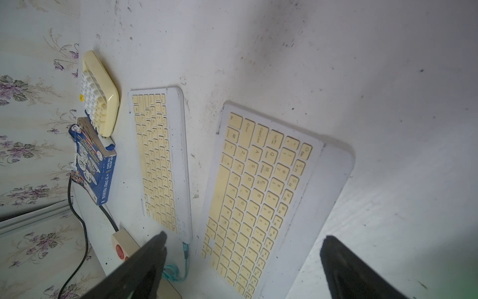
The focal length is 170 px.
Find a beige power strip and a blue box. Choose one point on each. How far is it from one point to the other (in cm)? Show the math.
Beige power strip: at (125, 245), depth ~ 42.5 cm
Blue box: at (95, 160), depth ~ 41.5 cm
Difference in the image plane ~ 21.4 cm
Depth difference = 42.5 - 41.5 = 1.0 cm
Total distance = sqrt(difference in the image plane**2 + depth difference**2) = sqrt(21.4**2 + 1.0**2) = 21.4 cm
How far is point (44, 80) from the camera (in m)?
0.461
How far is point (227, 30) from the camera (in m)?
0.190
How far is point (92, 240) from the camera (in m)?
0.675
